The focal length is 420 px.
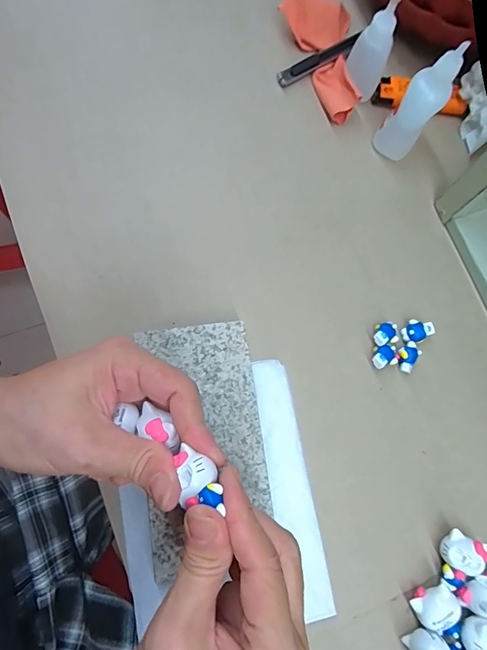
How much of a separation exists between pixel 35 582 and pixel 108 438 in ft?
0.836

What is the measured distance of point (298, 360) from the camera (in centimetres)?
30.2

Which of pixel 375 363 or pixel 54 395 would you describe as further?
pixel 375 363

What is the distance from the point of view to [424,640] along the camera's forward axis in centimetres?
25.0

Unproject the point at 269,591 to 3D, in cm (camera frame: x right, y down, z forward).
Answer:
(1.0, 10.6, 16.7)

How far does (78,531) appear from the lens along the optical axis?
42.7 centimetres

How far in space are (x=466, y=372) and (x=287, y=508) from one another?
16.1 centimetres

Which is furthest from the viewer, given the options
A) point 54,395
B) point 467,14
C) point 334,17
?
point 334,17

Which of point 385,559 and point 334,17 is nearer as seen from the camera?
point 385,559

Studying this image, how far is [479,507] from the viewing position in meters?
0.291

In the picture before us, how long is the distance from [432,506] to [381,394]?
82 mm

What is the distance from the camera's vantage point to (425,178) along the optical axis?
34.8 cm

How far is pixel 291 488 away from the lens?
279 millimetres

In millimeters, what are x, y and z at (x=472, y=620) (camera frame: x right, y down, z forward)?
(139, 180, 256)

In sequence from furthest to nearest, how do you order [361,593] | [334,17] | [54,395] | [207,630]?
1. [334,17]
2. [361,593]
3. [54,395]
4. [207,630]

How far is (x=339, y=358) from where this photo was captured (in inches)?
12.07

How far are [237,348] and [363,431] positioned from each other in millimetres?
107

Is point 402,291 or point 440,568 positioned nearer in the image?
point 440,568

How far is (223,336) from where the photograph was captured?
28.3 cm

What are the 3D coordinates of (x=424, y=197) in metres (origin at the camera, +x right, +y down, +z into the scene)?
(0.148, -0.104, 0.344)

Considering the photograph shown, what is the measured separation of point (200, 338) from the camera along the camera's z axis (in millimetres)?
281

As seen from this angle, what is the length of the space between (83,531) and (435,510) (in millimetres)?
340

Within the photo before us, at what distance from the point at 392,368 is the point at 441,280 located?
0.272ft
